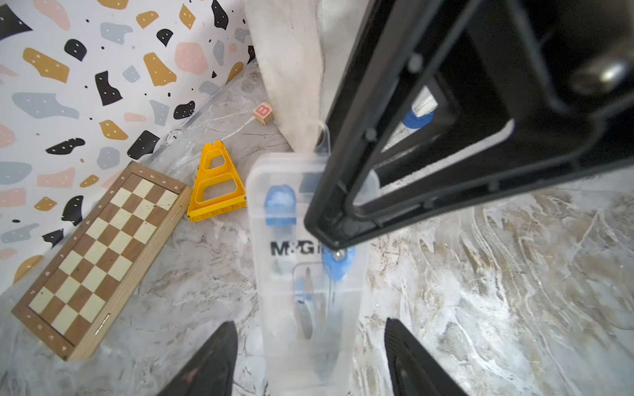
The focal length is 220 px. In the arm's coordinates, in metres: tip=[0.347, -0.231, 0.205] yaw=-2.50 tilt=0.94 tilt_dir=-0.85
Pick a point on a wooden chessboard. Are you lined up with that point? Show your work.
Wooden chessboard: pixel (69, 308)
Spot straight below the gripper: (332, 328)
Offset right in the picture ≈ -0.331 m
Offset up in the picture ≈ 0.024 m
Picture right, in the arm's axes = (cos(yaw), sin(yaw)) = (cos(-2.50), sin(-2.50)) = (-0.801, -0.598)
Picture up, in the arm's axes = (-sin(yaw), cos(yaw)) = (0.598, -0.801)
Move = offset right × picture right + offset up × picture up = -0.331 × (-0.801, -0.598) + 0.024 × (0.598, -0.801) = (0.279, 0.179) m
Target = tip + move = (0.347, -0.231) + (0.279, 0.179) = (0.626, -0.052) m
Distance to move = √(0.279² + 0.179²) = 0.331 m
Lined up (within 0.02 m)? 0.331 ≥ 0.02, so no
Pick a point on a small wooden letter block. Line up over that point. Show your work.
Small wooden letter block: pixel (263, 113)
Spot straight below the gripper: (332, 328)
Offset right in the picture ≈ -0.108 m
Offset up in the picture ≈ 0.319 m
Picture right, in the arm's axes = (cos(yaw), sin(yaw)) = (cos(-2.50), sin(-2.50)) = (-0.801, -0.598)
Picture up, in the arm's axes = (-sin(yaw), cos(yaw)) = (0.598, -0.801)
Move = offset right × picture right + offset up × picture up = -0.108 × (-0.801, -0.598) + 0.319 × (0.598, -0.801) = (0.277, -0.191) m
Target = tip + move = (0.347, -0.231) + (0.277, -0.191) = (0.624, -0.422) m
Distance to move = √(0.277² + (-0.191)²) = 0.336 m
Lined up before the move (within 0.02 m)? 0.336 ≥ 0.02, so no
